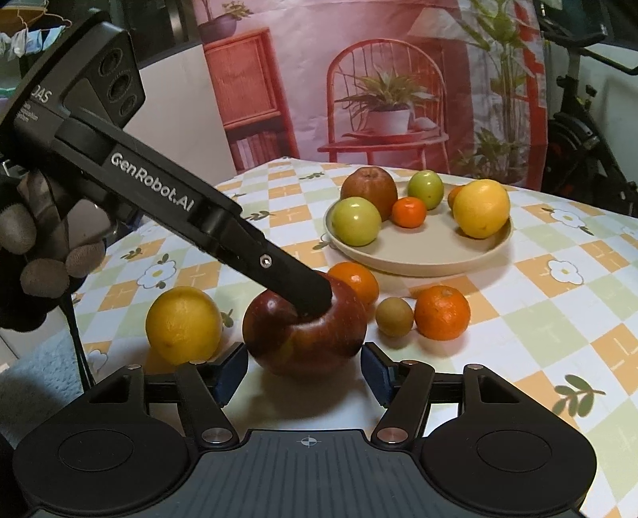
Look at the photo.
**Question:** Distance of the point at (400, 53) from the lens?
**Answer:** 0.702 metres.

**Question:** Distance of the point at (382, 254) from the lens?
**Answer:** 0.270 metres.

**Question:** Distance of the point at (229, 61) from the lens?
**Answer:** 0.705 metres.

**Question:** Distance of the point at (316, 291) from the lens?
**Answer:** 0.126 metres.

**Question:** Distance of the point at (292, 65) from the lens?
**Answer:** 0.728 metres.

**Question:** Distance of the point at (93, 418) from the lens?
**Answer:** 0.053 metres.

